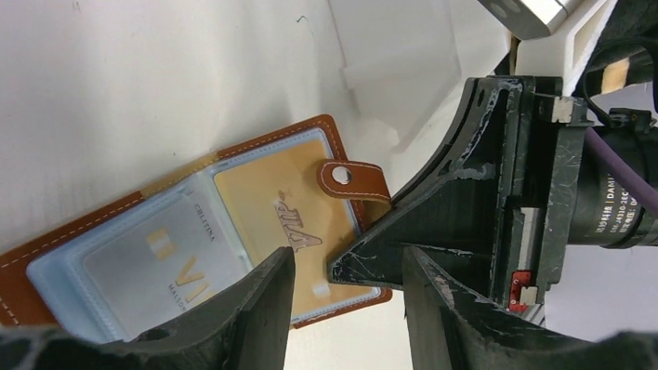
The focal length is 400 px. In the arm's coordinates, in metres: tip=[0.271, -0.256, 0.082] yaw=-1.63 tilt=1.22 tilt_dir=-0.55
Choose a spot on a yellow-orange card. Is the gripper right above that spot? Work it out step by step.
Yellow-orange card: at (284, 213)
Going straight down, the gripper lands at: (238, 252)
Error right in the picture ≈ 0.017 m
Error up in the picture ≈ 0.018 m
Picture right, in the arm's axes = (cos(yaw), sin(yaw)) = (cos(-1.63), sin(-1.63)) = (-0.059, -0.998)
Picture up, in the arm's axes = (-sin(yaw), cos(yaw)) = (0.998, -0.059)
Move = error right · picture right + error up · picture up = 0.017 · (-0.059, -0.998) + 0.018 · (0.998, -0.059) = (0.017, -0.018) m
Goal = tip + move = (0.271, -0.256) + (0.017, -0.018) = (0.288, -0.274) m
Length of the move = √(0.017² + (-0.018)²) = 0.025 m
Lined up (within 0.02 m)? 0.025 ≥ 0.02, so no
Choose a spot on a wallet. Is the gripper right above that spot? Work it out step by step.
Wallet: at (260, 196)
Going straight down, the gripper lands at: (238, 252)
Error right in the picture ≈ 0.006 m
Error up in the picture ≈ 0.026 m
Picture right, in the arm's axes = (cos(yaw), sin(yaw)) = (cos(-1.63), sin(-1.63)) = (-0.059, -0.998)
Picture up, in the arm's axes = (-sin(yaw), cos(yaw)) = (0.998, -0.059)
Move = error right · picture right + error up · picture up = 0.006 · (-0.059, -0.998) + 0.026 · (0.998, -0.059) = (0.026, -0.008) m
Goal = tip + move = (0.271, -0.256) + (0.026, -0.008) = (0.297, -0.264) m
Length of the move = √(0.026² + (-0.008)²) = 0.027 m
Lined up (within 0.02 m)? 0.027 ≥ 0.02, so no
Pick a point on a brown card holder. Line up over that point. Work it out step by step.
Brown card holder: at (6, 289)
Going straight down, the gripper lands at: (238, 252)
Error right in the picture ≈ -0.083 m
Error up in the picture ≈ -0.010 m
Picture right, in the arm's axes = (cos(yaw), sin(yaw)) = (cos(-1.63), sin(-1.63)) = (-0.059, -0.998)
Picture up, in the arm's axes = (-sin(yaw), cos(yaw)) = (0.998, -0.059)
Move = error right · picture right + error up · picture up = -0.083 · (-0.059, -0.998) + (-0.010) · (0.998, -0.059) = (-0.005, 0.083) m
Goal = tip + move = (0.271, -0.256) + (-0.005, 0.083) = (0.266, -0.173) m
Length of the move = √((-0.005)² + 0.083²) = 0.083 m
Lined up before moving (within 0.02 m)? 0.083 ≥ 0.02, so no
